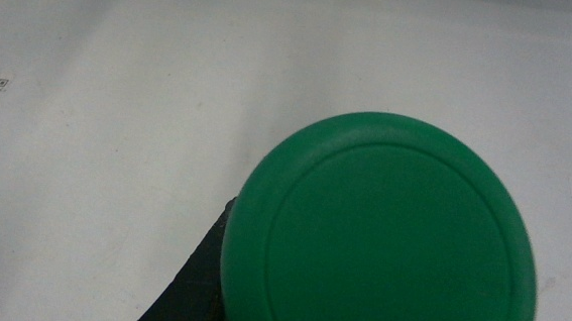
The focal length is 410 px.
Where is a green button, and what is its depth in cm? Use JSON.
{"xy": [379, 239], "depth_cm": 6.0}
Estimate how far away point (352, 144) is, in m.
0.064
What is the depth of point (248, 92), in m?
0.339
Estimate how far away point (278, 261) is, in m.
0.061
